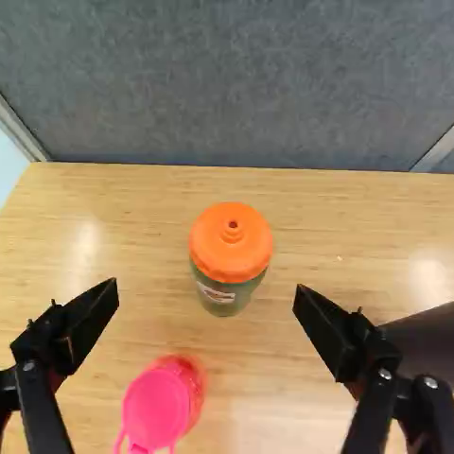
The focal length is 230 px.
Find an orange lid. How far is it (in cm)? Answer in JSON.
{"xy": [229, 238], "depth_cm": 17.0}
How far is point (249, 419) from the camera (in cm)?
28.6
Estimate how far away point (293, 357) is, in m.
0.316
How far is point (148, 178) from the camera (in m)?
0.484
